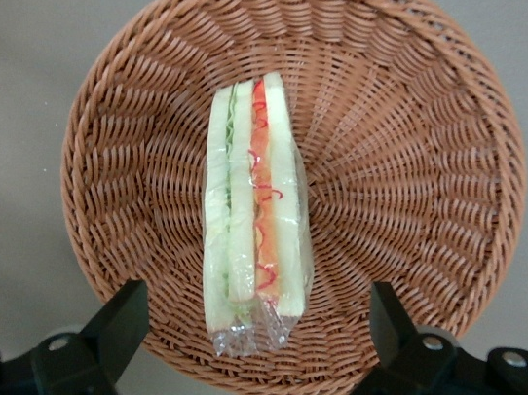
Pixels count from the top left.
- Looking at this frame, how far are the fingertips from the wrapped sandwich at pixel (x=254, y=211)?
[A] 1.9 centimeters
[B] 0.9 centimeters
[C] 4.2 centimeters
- [C] 4.2 centimeters
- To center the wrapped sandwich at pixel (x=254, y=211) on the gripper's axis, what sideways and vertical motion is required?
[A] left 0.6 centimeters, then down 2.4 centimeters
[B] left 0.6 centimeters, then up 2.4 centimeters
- [B] left 0.6 centimeters, then up 2.4 centimeters
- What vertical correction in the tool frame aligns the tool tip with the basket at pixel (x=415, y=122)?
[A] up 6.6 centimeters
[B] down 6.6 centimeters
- [A] up 6.6 centimeters
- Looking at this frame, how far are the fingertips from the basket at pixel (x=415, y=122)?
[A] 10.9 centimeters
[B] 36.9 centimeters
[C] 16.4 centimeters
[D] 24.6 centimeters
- [C] 16.4 centimeters
